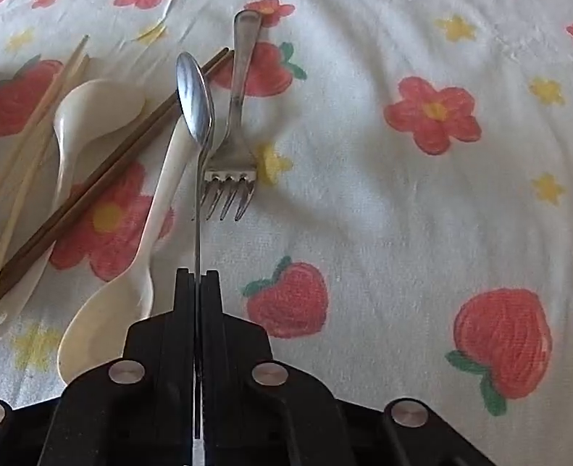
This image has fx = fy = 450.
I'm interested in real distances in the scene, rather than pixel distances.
Query: How far is the spot at pixel [67, 432] located from the spot at pixel [272, 288]? Reply in plain English.
Result: 5.1 inches
Query: For my depth test, please say which of the spot at pixel [251, 357] and the spot at pixel [212, 161] is the farther object. Reply in plain English.
Result: The more distant is the spot at pixel [212, 161].
Query: Quick one: depth of the spot at pixel [200, 238]? Reply in plain English.
Result: It's 7.9 inches away.
Query: Need depth of the spot at pixel [272, 288] from the camera. Reply in plain English.
Result: 7.5 inches from the camera.
Query: Say which is nearer to the lens: the spot at pixel [211, 66] or the spot at pixel [67, 432]. Reply in plain English.
Result: The spot at pixel [67, 432].
Query: Could you estimate how far the spot at pixel [428, 224] is from the camera? Reply in plain English.
Result: Maybe 7.9 inches.
